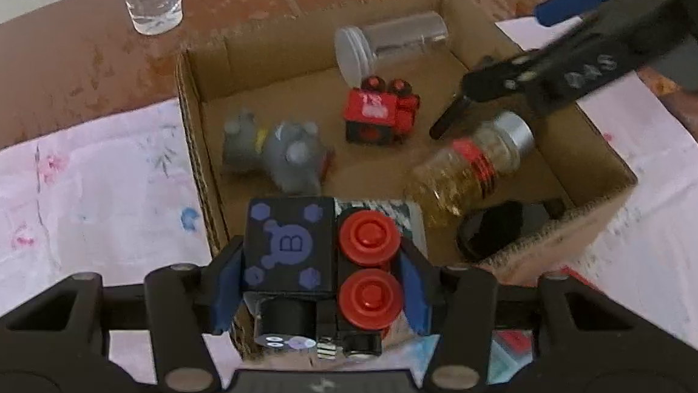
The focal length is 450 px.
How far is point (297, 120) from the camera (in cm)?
36.1
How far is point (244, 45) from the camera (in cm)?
35.4
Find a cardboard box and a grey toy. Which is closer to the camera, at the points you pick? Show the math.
Cardboard box: at (274, 69), depth ≈ 38.0 cm
Grey toy: at (288, 151), depth ≈ 28.1 cm
Compare the depths: 28.1 < 38.0
Closer: grey toy
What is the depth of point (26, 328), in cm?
7.1
